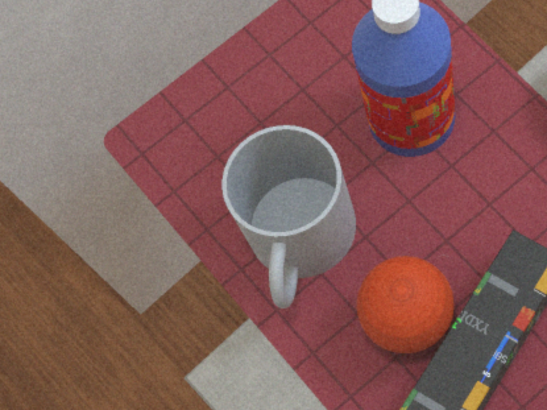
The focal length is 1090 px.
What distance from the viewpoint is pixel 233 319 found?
1.517 metres

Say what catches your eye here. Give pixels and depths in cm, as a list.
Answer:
- mug (289, 198): 83.9 cm
- bottle (405, 71): 72.8 cm

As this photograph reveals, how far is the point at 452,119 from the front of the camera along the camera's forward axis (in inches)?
32.55

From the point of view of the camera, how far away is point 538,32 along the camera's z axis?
159.9 centimetres

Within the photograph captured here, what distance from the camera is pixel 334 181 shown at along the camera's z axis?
0.818 meters

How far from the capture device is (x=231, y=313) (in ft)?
4.990

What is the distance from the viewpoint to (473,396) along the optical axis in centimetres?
72.1

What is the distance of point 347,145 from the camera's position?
851 mm

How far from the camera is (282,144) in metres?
0.788
